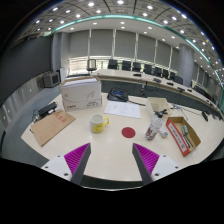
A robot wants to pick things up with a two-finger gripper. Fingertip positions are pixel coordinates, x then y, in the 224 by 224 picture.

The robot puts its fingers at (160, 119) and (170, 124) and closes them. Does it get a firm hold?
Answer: No

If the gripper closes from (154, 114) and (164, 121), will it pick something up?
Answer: Yes

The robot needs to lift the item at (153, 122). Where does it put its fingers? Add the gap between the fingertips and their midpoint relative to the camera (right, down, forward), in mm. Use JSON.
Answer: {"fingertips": [[154, 114], [163, 121]], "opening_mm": 69, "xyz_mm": [245, 34, 417]}

